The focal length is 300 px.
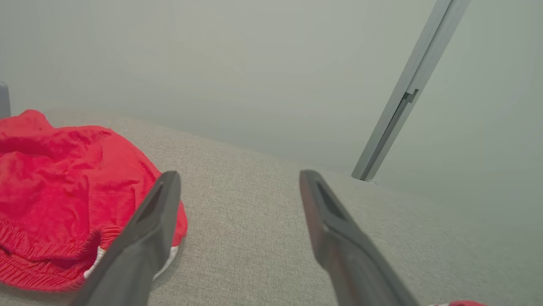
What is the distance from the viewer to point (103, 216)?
0.237m

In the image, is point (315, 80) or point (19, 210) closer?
point (19, 210)

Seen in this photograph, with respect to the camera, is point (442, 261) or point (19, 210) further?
point (442, 261)

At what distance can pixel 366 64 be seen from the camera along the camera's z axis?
2.363ft

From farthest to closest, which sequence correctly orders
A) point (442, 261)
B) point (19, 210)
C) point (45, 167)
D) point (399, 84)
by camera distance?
point (399, 84) > point (442, 261) > point (45, 167) > point (19, 210)

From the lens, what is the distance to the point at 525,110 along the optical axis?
2.546 ft

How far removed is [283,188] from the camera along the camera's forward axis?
1.284 feet

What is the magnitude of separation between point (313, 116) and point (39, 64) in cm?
69.2

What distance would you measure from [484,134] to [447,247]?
1.827ft

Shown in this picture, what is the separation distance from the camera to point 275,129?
2.560ft

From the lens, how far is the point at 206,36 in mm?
681

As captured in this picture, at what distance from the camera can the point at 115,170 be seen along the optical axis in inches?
10.40

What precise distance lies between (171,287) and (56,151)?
194mm

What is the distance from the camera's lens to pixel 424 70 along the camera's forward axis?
738mm

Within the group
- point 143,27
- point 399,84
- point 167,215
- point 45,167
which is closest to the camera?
point 167,215

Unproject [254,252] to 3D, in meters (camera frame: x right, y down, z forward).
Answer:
(-0.016, 0.090, 0.271)

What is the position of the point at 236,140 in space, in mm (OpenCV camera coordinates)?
(-92, -32, 787)

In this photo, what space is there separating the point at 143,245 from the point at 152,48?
0.715m

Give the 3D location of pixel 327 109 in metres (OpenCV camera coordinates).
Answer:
(0.136, -0.106, 0.763)

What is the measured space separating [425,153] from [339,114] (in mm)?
262

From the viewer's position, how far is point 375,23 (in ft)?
2.240

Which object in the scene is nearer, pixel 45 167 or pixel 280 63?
pixel 45 167

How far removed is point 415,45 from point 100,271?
0.784 metres
